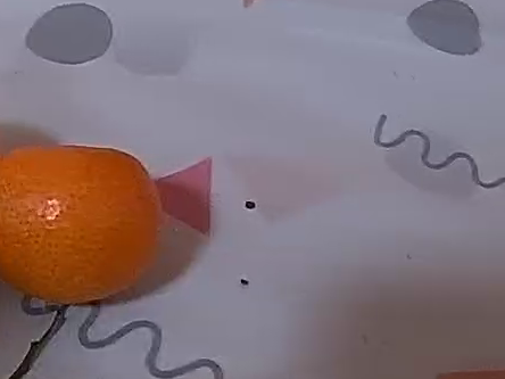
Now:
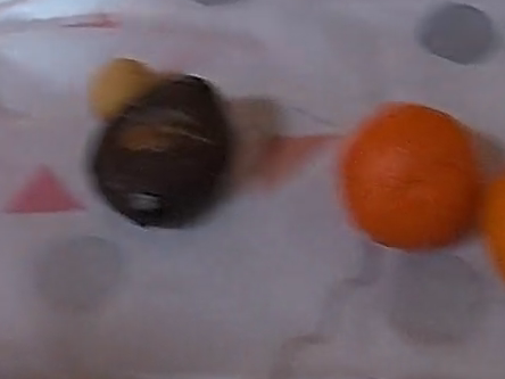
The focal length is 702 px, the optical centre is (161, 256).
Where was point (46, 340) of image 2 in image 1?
out of view
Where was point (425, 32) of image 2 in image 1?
[38, 29]
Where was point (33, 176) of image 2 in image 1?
out of view
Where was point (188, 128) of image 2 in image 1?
out of view
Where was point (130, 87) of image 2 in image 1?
out of view
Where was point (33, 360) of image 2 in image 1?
out of view
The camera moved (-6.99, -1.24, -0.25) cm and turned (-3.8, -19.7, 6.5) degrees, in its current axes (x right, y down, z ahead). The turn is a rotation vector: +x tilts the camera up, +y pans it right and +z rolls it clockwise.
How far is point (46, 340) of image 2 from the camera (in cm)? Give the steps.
Match in image 1: out of view, so can't triangulate
Estimated depth ~ 19.9 cm
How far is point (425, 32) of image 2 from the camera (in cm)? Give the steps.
Match in image 1: (38, 29)
Lens distortion: too large to triangulate
Estimated depth ~ 23.5 cm
